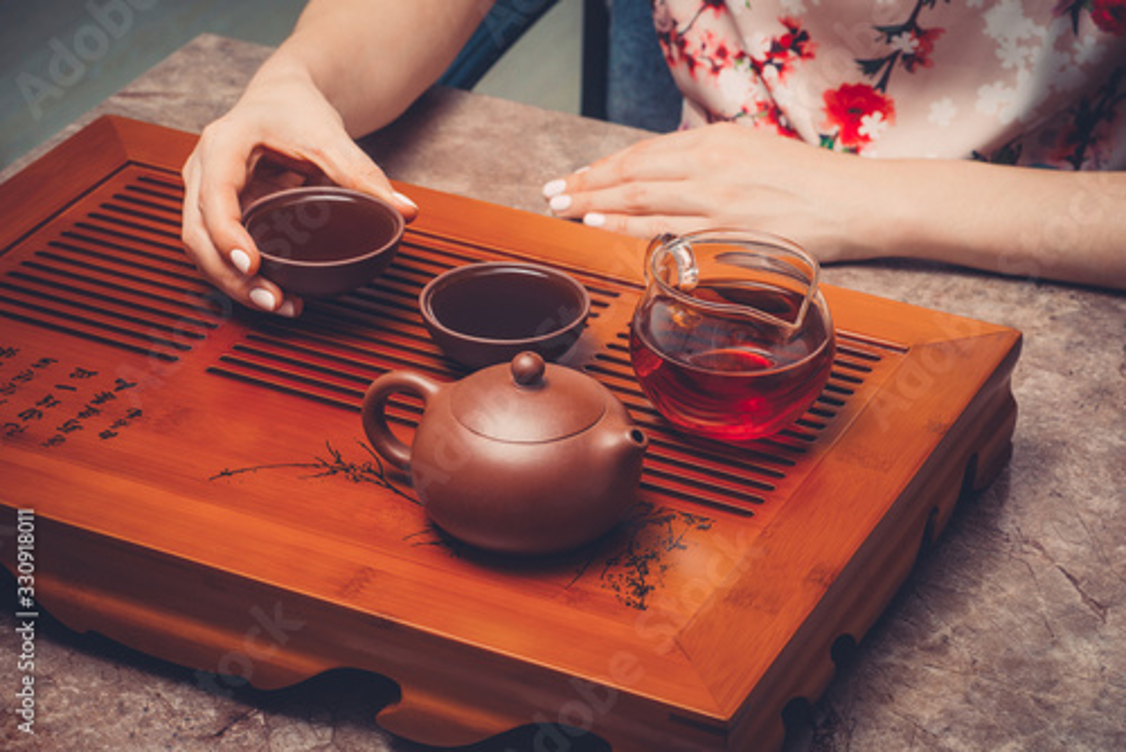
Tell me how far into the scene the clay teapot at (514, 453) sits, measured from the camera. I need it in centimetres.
79.7 centimetres.
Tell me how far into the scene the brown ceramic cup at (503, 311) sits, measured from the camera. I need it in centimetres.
96.1 centimetres.
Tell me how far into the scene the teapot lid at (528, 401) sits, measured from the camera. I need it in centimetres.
81.0 centimetres.
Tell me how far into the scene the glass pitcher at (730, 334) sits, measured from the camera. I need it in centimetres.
91.2 centimetres.
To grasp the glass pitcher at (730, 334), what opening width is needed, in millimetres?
103 millimetres.
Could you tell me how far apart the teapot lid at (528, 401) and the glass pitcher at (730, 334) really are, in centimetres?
14.8 centimetres.
